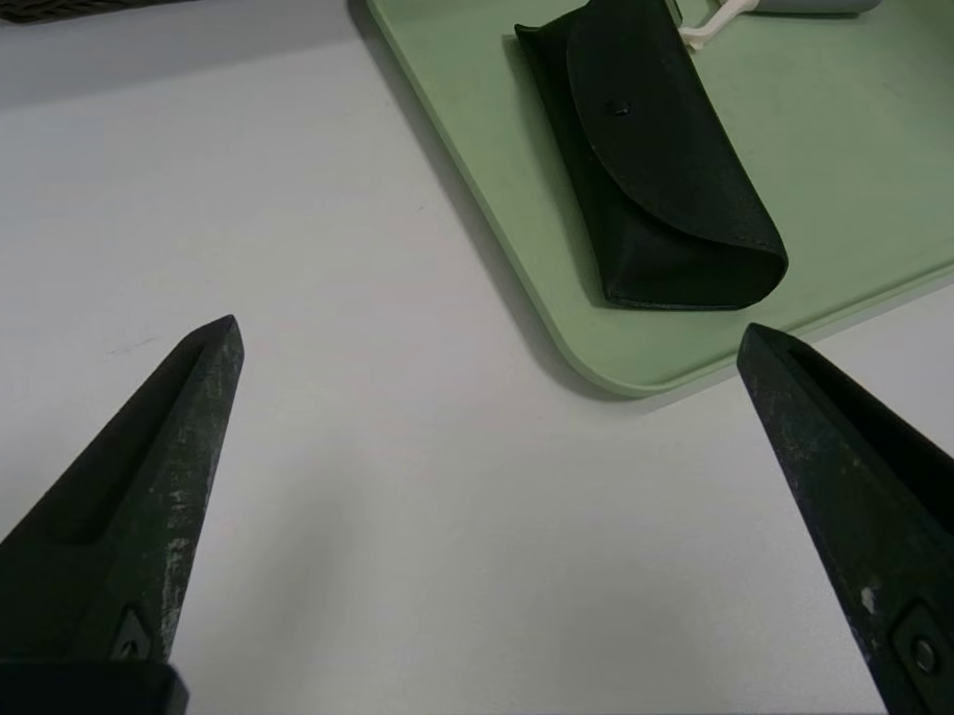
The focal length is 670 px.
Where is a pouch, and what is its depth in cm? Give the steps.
Position in the image: (655, 159)
Opposite edges: (573, 192), (721, 125)
Apparent span = sqrt((721 - 573)^2 + (192 - 125)^2) = 162 px
True span ≈ 6.8 cm
Depth = focal length * true span / apparent span = 670 * 6.8 / 162 = 28.1 cm
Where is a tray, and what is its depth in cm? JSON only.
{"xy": [914, 159], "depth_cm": 35.2}
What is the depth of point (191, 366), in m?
0.106
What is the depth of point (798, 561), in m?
0.249
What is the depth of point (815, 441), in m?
0.099
